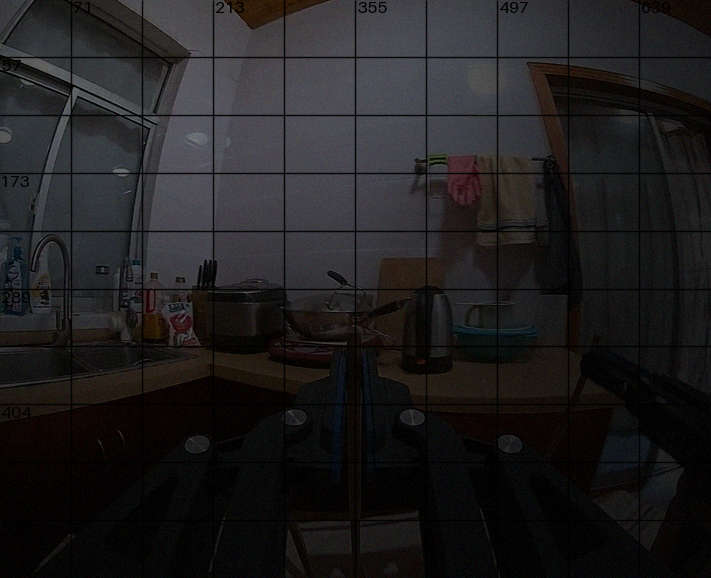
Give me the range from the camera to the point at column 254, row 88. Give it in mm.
1560 mm
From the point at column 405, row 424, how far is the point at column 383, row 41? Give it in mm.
1829 mm
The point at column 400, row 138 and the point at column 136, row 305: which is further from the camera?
the point at column 400, row 138
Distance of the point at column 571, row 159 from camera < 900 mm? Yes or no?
no
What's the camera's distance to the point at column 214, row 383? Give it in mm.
851 mm
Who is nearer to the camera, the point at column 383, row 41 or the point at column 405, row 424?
the point at column 405, row 424
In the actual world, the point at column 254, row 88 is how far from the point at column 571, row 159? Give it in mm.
1853 mm
